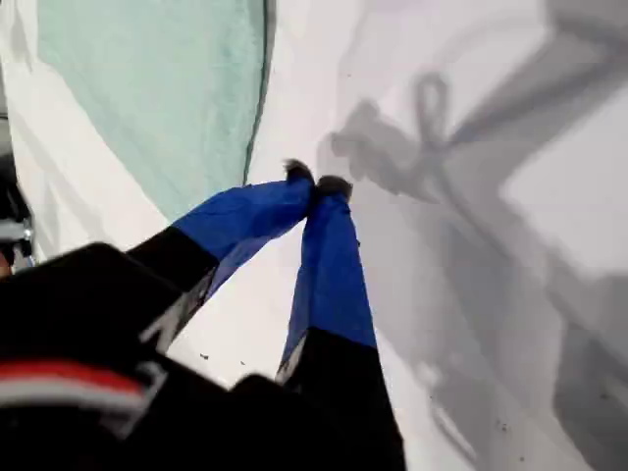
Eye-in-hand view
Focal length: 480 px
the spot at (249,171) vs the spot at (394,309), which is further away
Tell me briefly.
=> The spot at (249,171), by depth.
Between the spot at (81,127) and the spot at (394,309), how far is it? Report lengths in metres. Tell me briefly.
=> 0.25 m
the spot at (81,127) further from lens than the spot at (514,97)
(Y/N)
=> Y.
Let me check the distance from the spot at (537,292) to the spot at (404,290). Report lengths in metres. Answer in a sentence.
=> The distance is about 0.05 m.
